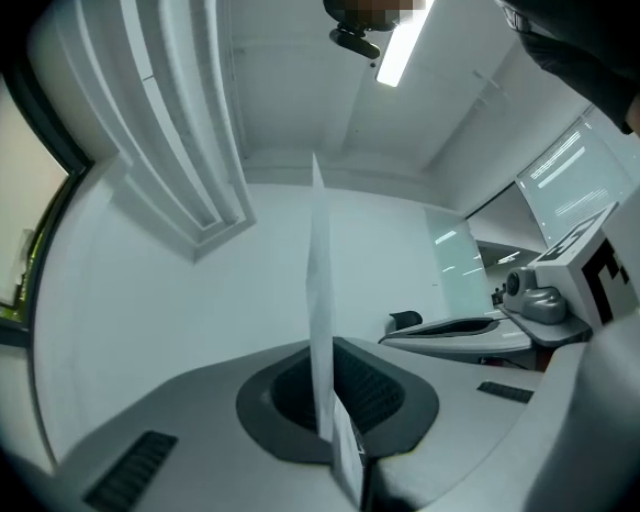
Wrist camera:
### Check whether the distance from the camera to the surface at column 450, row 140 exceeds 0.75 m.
Yep

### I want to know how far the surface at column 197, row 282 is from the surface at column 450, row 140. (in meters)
3.6

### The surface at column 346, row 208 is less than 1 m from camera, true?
Nope

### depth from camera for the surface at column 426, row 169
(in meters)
2.4

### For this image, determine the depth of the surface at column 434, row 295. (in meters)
1.5

